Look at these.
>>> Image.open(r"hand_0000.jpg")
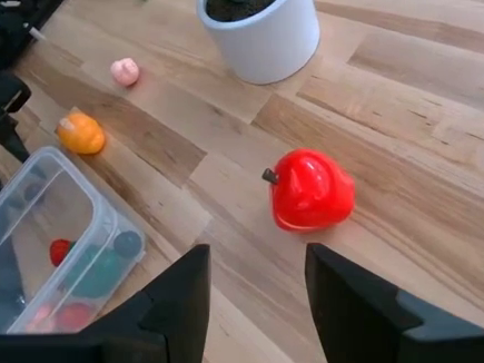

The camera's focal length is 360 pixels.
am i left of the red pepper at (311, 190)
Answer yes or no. yes
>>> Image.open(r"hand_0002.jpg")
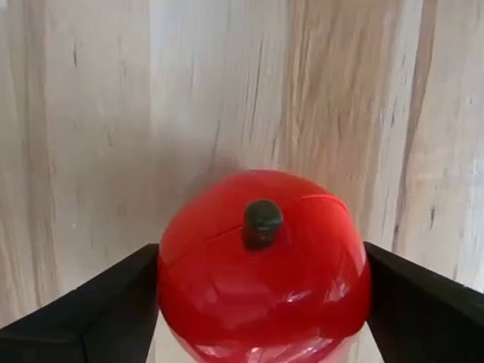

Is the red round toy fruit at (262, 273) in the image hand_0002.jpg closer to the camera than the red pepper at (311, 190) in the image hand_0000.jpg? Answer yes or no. yes
